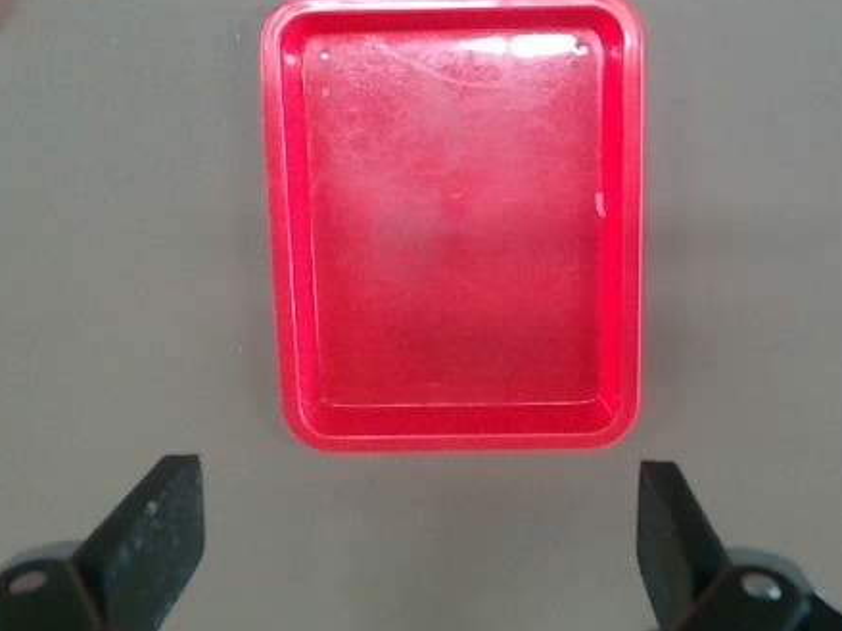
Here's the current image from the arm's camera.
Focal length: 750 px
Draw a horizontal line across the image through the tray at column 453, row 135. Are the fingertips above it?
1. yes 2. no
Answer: 2
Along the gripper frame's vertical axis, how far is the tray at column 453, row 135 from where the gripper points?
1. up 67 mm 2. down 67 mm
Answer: 1
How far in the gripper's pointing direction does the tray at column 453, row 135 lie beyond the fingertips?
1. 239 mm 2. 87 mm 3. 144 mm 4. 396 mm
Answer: 4
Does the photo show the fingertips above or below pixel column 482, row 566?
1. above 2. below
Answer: 1
